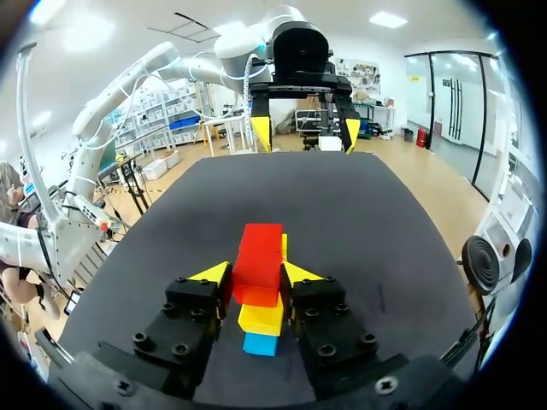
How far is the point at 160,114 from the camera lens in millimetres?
3925

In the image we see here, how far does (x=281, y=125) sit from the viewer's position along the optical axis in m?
3.863

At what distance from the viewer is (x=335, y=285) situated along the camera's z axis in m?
0.073

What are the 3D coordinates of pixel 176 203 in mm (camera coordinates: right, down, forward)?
(-214, 13, 420)

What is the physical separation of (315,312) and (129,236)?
41.9cm

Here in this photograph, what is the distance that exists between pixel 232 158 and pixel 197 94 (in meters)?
3.968

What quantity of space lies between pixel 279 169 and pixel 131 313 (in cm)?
48.8

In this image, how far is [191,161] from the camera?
3.047 meters

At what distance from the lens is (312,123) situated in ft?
10.792

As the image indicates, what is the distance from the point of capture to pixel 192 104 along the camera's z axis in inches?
147.15

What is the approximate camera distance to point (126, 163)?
105.4 cm

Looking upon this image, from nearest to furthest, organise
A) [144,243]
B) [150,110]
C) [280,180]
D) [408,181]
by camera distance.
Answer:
1. [144,243]
2. [280,180]
3. [408,181]
4. [150,110]

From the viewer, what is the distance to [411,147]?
2.762 m

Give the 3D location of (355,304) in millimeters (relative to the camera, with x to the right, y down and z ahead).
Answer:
(117, 131, 172)

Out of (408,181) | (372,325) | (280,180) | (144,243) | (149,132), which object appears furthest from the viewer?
(149,132)

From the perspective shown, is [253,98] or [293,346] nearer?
[293,346]

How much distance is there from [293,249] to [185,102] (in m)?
4.461

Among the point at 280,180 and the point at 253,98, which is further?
the point at 280,180

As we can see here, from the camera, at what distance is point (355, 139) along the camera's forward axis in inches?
6.65

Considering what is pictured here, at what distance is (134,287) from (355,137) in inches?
14.89

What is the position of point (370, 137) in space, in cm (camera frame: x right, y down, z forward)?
(245.5, -138.8, 336.8)

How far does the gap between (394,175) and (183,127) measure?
471.4 centimetres

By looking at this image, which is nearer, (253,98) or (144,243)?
(253,98)
